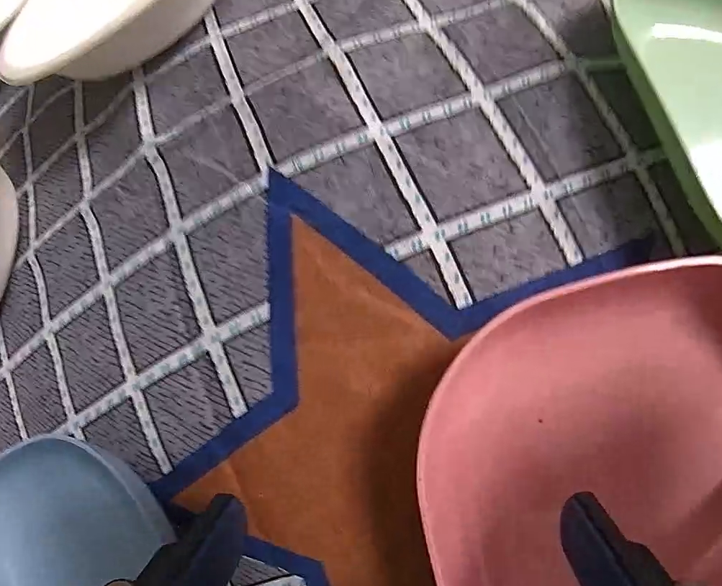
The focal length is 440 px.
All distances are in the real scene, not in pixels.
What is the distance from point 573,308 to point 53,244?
19.6 cm

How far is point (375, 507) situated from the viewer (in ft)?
0.41

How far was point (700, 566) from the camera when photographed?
9.4cm

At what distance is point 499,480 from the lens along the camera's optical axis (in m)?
0.11

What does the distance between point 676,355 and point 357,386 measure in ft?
0.34

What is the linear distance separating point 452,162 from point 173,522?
15.4 centimetres

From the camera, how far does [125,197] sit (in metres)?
0.15

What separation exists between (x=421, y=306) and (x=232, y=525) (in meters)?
0.08

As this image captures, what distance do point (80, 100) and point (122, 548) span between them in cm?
19.9

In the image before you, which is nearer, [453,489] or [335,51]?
[453,489]

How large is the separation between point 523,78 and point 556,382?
105 mm

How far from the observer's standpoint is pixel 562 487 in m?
0.11

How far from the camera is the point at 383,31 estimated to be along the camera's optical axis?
0.15 m

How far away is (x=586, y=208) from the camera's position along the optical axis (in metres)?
0.13

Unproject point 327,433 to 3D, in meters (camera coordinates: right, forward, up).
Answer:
(-0.011, 0.129, -0.043)

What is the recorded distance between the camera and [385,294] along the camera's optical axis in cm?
13.2

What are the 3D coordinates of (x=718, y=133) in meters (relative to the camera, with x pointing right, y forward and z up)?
(0.132, 0.119, 0.070)

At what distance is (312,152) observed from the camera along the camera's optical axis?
142 mm

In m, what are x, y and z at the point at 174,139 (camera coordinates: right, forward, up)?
(-0.071, 0.152, 0.061)
